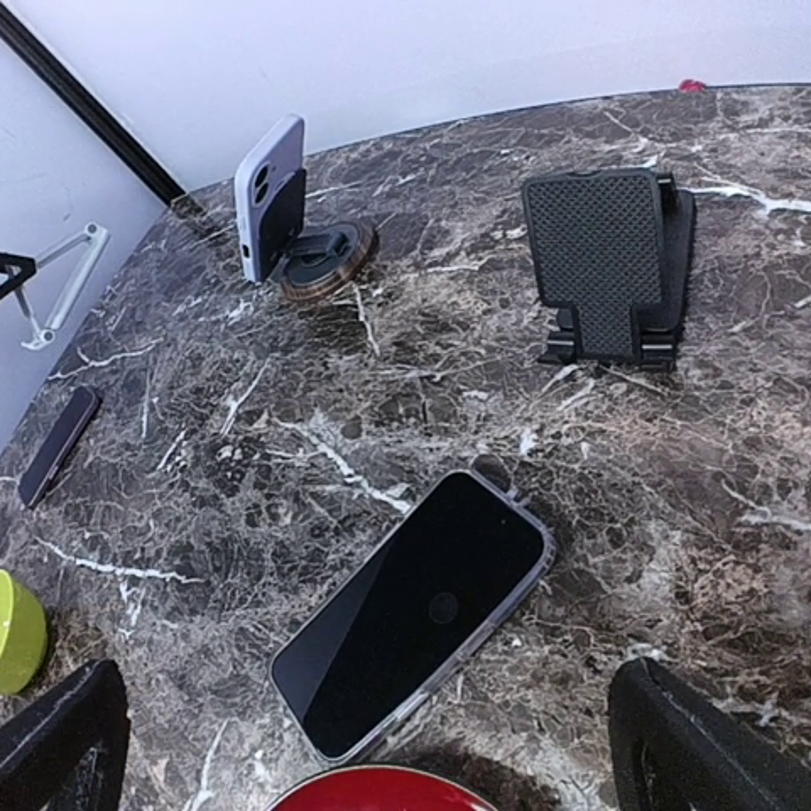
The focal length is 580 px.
Give the lateral move that would center the gripper on the phone near (x=451, y=573). Tell me briefly. Answer: 4 centimetres right.
whats the distance to the round stand near (x=311, y=277) from the gripper fingers
Tell me briefly. Answer: Estimated at 40 centimetres.
How far must the end effector move forward until its tips are level with the phone near (x=451, y=573)? Tell me briefly. Answer: Still 13 centimetres.
